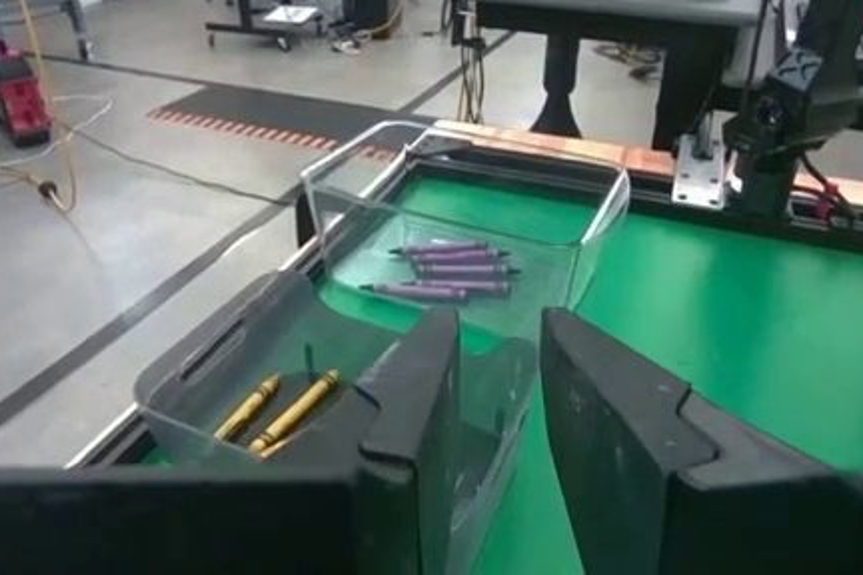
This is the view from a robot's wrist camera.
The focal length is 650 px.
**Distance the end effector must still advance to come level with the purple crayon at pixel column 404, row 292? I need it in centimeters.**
39.5 cm

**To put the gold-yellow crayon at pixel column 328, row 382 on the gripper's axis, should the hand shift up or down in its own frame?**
down

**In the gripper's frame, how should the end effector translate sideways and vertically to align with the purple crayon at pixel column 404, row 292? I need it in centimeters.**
4.4 cm left, 18.7 cm down

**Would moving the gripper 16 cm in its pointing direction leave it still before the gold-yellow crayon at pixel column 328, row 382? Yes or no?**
yes

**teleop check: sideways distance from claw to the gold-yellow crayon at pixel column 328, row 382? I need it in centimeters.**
9.0 cm left

